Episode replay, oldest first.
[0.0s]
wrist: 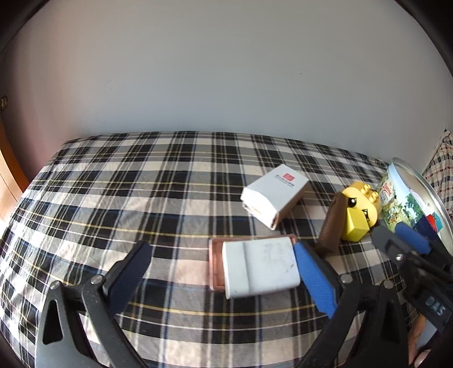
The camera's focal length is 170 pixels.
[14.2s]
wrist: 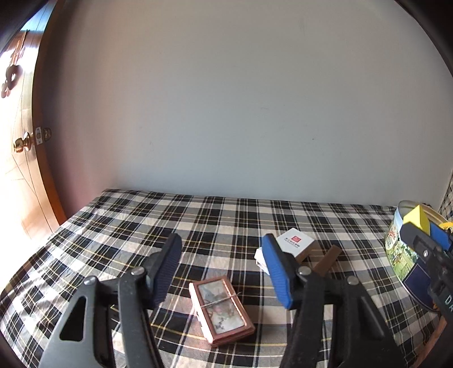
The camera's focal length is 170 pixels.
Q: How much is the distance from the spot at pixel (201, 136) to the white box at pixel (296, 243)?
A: approx. 0.265 metres
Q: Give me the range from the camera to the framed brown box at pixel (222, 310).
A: approx. 0.132 metres
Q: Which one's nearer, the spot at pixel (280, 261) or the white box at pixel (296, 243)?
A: the spot at pixel (280, 261)
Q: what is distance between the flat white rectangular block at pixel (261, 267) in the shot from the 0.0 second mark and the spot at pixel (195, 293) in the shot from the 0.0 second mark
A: approx. 0.053 metres
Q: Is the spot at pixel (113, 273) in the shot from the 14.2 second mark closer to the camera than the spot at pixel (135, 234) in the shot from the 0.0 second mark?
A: no
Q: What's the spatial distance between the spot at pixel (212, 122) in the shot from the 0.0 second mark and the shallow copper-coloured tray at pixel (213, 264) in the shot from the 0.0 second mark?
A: approx. 0.261 metres
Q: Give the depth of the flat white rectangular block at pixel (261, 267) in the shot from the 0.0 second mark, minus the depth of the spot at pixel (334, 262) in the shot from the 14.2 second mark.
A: -0.086 metres
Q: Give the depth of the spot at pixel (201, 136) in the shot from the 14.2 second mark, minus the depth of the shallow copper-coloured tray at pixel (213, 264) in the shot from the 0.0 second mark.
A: 0.223 metres
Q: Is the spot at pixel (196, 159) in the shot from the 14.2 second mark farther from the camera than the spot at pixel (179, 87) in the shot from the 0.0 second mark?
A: yes
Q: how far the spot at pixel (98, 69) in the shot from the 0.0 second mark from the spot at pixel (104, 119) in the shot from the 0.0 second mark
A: approx. 0.112 metres
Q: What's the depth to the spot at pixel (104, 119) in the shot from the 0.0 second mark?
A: approx. 0.276 metres
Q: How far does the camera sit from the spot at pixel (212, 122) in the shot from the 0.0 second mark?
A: approx. 0.301 metres
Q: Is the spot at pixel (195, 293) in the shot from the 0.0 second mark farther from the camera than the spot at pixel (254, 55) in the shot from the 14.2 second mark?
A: no
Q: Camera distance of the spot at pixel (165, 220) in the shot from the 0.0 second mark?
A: approx. 0.159 metres
